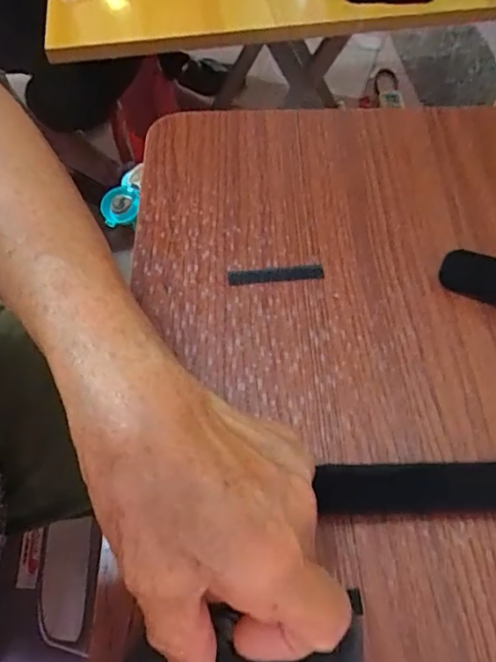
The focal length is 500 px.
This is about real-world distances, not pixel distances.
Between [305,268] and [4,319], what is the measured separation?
24.5 cm

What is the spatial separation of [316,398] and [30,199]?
0.159m

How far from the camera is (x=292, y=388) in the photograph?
258 mm

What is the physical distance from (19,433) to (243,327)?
0.200 meters

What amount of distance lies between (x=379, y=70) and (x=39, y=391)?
1.482 metres

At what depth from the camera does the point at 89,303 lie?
17.9cm

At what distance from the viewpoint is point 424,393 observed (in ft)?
0.842

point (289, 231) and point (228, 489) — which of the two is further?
point (289, 231)

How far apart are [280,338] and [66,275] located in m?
0.125

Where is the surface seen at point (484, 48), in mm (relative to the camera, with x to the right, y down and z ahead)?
(680, -811, 1445)

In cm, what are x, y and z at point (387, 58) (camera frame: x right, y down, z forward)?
(38.9, -75.9, 140.1)

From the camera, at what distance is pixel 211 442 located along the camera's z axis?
16.8cm

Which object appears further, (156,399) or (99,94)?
(99,94)

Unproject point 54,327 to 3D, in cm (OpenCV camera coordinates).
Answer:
(-6.7, -0.1, 17.4)

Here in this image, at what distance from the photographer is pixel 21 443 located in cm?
36.4

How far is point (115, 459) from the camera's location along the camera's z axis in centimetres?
15.7

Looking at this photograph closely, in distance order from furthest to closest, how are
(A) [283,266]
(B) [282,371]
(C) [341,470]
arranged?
(A) [283,266]
(B) [282,371]
(C) [341,470]

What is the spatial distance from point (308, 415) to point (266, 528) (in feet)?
0.325

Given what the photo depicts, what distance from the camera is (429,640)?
0.202 metres

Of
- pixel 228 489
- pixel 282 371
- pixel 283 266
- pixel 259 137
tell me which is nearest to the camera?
pixel 228 489

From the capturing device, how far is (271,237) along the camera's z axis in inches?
11.99

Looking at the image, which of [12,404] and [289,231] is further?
[12,404]

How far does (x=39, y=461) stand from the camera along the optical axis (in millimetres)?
361
